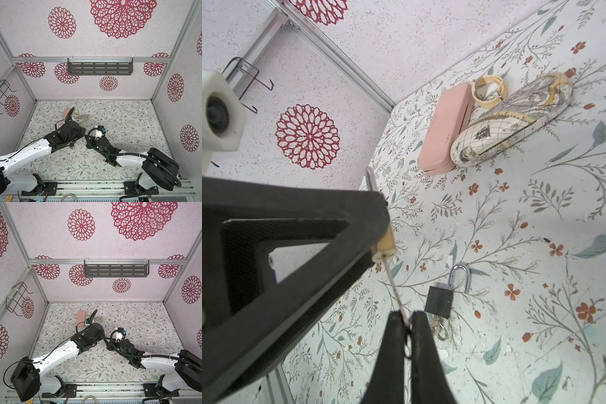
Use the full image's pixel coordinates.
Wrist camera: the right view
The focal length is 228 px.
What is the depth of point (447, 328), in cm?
25.1
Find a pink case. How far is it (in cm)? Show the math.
Location: (444, 126)
Edges: (431, 176), (462, 82)
Apparent size = √((462 - 431)² + (176 - 82)²) = 99 px
True size ≈ 17.0 cm
Distance from the camera = focal length · true size / apparent size = 228 · 17.0 / 99 = 39.2 cm
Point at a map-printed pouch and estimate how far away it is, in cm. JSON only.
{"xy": [512, 120], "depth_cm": 27.1}
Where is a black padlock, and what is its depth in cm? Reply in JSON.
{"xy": [439, 301], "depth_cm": 26.1}
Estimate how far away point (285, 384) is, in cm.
44.6
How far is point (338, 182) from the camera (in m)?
0.69
